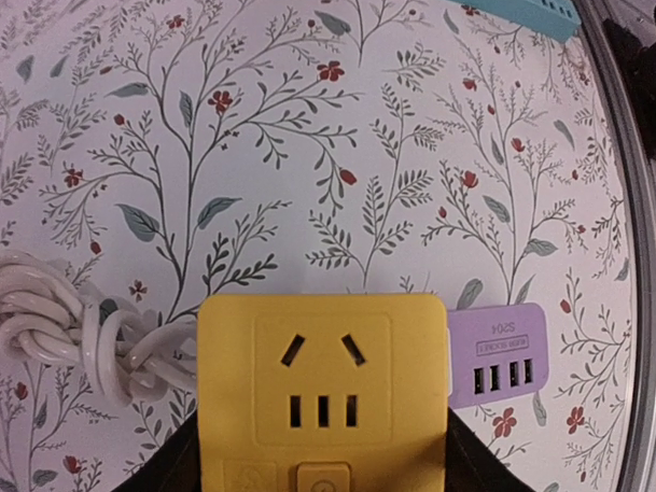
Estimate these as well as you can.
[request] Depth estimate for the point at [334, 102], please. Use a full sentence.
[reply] The camera depth at the point at [334, 102] is 22.1 cm.
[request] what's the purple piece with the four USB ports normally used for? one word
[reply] Charging
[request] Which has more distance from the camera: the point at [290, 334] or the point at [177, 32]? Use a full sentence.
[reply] As for the point at [177, 32] and the point at [290, 334], the farther away is the point at [177, 32].
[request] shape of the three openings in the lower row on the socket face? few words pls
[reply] Narrow upright rectangles
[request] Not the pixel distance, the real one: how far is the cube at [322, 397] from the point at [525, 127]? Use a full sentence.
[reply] The cube at [322, 397] and the point at [525, 127] are 25.1 cm apart.
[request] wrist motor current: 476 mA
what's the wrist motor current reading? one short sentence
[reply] The wrist motor current is 476 mA.
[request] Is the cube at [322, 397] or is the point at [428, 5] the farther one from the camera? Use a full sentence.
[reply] Comparing how far the cube at [322, 397] and the point at [428, 5] are from the camera, the farther is the point at [428, 5].
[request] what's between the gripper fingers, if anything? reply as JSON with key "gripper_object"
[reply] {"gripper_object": "yellow power socket block"}
